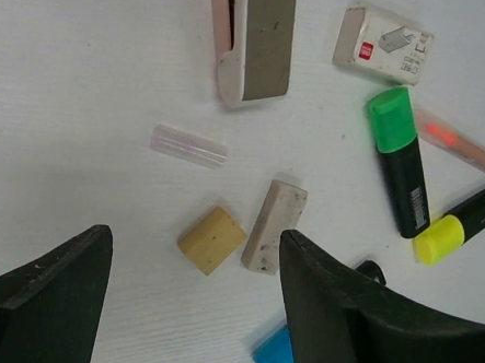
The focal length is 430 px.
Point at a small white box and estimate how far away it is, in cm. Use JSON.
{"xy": [378, 44], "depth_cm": 22.8}
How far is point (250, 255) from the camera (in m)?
0.246
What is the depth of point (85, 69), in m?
0.190
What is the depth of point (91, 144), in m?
0.201
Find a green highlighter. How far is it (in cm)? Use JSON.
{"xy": [390, 108], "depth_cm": 24.5}
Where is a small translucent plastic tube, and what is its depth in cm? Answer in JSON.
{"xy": [171, 141], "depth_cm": 21.5}
